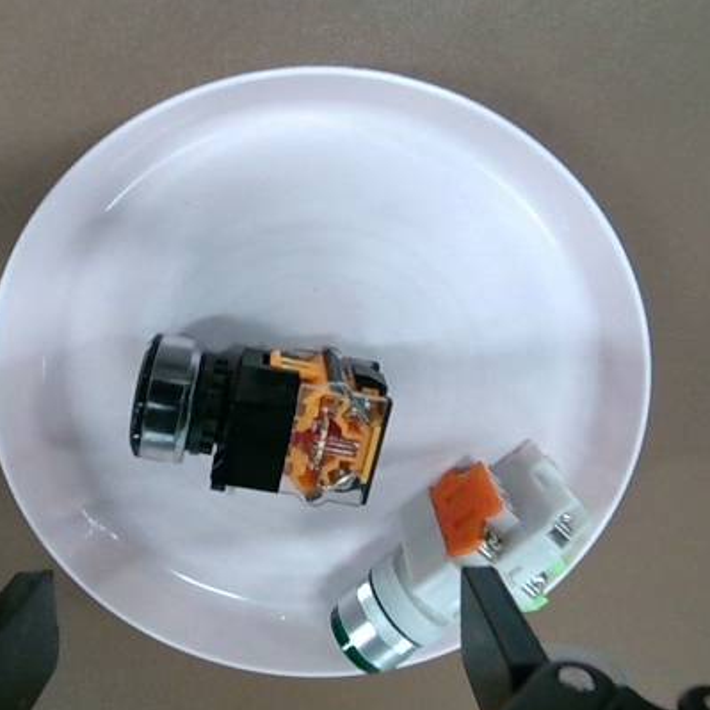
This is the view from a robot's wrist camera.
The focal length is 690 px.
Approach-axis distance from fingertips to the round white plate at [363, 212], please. 0.035 m along the approach axis.
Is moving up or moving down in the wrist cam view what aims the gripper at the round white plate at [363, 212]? Direction: up.
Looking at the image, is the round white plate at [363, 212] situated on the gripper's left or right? Right, that's it.
